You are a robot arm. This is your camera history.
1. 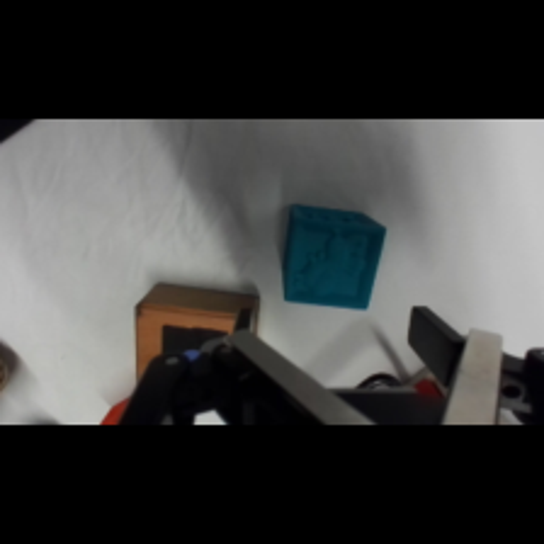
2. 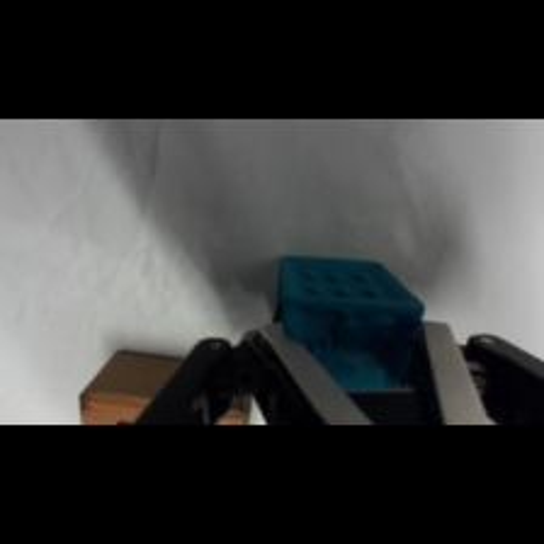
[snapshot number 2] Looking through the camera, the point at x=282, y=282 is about 5 inches away.
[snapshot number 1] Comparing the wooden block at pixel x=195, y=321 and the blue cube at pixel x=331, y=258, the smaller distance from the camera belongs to the blue cube.
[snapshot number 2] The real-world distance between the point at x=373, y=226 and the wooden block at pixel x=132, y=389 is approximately 6 inches.
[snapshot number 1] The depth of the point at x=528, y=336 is 10 inches.
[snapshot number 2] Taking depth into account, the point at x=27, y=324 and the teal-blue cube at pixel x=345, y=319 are 7 inches apart.
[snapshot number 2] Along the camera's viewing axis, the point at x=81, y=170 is 6 inches out.
